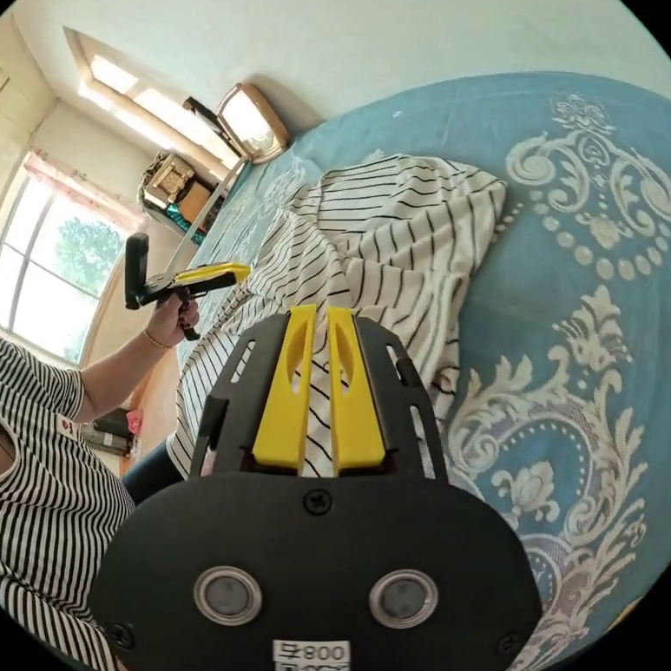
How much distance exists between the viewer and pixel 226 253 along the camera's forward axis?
0.823m

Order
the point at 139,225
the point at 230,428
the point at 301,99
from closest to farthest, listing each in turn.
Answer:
the point at 230,428
the point at 301,99
the point at 139,225

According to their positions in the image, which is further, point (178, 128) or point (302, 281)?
point (178, 128)

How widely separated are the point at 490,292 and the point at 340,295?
0.187 metres

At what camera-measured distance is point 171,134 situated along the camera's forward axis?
149.2 centimetres

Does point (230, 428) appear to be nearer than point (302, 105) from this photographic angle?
Yes

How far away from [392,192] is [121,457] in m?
5.004

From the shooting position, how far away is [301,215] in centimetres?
54.0

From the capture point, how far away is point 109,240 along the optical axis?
235.4 centimetres

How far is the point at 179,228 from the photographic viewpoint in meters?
2.401

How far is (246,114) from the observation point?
783mm

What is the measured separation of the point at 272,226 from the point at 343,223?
0.267 meters

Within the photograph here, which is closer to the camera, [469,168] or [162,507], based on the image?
[162,507]

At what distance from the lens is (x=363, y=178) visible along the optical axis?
432 mm

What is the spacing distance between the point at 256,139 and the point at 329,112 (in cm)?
48.5

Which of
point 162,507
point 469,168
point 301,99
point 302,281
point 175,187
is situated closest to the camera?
point 162,507

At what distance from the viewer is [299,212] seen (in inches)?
21.85

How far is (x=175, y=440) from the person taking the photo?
475mm

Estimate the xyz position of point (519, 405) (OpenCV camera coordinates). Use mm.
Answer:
(157, 63, 171)

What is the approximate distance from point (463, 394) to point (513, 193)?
0.832 feet

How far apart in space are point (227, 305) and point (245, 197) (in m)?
0.723

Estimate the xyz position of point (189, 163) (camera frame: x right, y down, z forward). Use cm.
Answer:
(-161.8, -189.8, 196.9)

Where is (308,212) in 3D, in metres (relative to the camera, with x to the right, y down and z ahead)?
(-0.061, -0.290, 0.524)
